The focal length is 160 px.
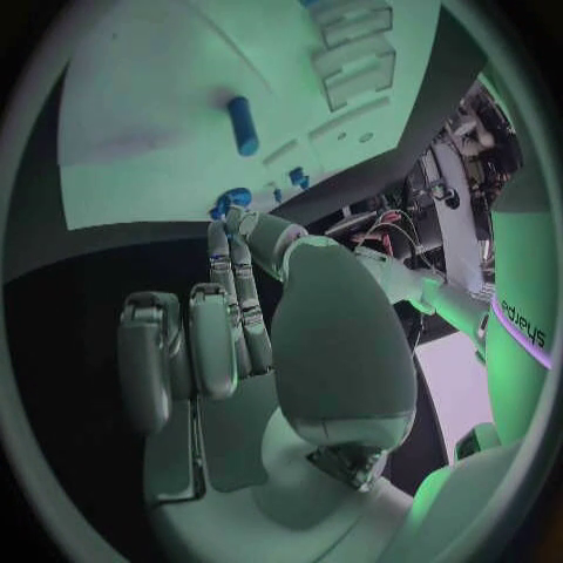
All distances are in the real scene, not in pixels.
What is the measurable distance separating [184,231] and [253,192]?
152mm

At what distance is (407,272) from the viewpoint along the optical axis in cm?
35.9

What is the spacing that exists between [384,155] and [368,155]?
0.190ft

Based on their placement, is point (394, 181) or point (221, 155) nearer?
point (221, 155)

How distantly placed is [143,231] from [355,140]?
0.355 m

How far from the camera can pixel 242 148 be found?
0.092 m

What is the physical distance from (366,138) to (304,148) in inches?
4.17

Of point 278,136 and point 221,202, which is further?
point 221,202

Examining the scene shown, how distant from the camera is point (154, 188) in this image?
5.21 inches

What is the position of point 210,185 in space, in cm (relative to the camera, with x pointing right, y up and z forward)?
(-9.3, 10.4, 19.1)

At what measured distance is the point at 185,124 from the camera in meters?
0.092

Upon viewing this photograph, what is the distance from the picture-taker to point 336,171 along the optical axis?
293mm

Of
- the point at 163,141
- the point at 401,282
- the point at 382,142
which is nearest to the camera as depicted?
the point at 163,141

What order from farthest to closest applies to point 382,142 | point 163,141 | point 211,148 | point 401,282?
point 401,282
point 382,142
point 211,148
point 163,141

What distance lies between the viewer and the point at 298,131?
6.18 inches

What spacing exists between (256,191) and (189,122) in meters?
0.176

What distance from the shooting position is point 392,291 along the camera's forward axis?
0.347 m

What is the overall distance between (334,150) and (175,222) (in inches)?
10.91

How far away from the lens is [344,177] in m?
0.336

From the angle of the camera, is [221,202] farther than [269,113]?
Yes

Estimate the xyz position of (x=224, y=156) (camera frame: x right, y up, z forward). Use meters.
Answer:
(-0.061, 0.112, 0.152)

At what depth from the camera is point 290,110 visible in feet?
0.406

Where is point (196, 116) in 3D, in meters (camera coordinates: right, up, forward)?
(-0.066, 0.105, 0.090)
